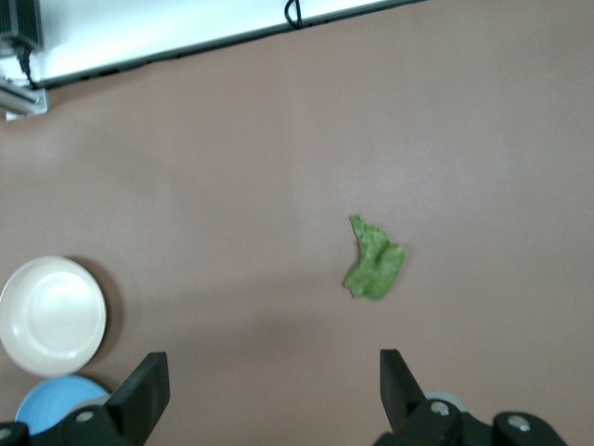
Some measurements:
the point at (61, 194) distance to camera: 62 cm
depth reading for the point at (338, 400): 55 cm
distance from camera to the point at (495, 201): 53 cm
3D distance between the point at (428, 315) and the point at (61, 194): 64 cm
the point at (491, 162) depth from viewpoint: 53 cm
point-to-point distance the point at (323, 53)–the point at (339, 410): 56 cm
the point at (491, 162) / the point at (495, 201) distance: 6 cm
